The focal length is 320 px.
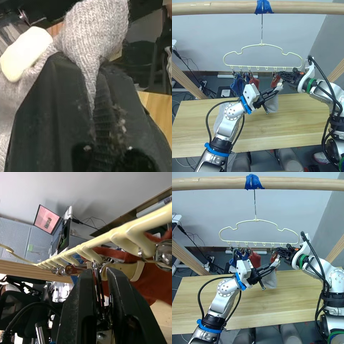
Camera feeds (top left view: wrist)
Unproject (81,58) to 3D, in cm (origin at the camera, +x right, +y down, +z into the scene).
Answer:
(-0.1, -0.7, 8.0)

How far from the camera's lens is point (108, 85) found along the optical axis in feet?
0.26

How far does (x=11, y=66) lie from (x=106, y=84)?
3.4 cm

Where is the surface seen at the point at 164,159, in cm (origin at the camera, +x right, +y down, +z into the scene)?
(1.6, 1.5, 6.9)

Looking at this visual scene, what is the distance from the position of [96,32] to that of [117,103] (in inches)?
0.82

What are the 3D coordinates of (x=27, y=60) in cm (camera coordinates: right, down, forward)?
(-1.8, -0.8, 9.7)

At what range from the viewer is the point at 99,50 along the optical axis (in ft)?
0.27

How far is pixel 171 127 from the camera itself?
465 mm

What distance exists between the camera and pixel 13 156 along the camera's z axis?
6.6cm

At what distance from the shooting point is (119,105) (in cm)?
7.3

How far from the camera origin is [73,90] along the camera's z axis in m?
0.07

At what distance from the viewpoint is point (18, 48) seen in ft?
0.32

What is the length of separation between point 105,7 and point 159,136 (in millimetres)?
36

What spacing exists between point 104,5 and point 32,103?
35 mm

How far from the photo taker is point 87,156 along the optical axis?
6.4cm

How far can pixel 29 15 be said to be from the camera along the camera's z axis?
0.12 m
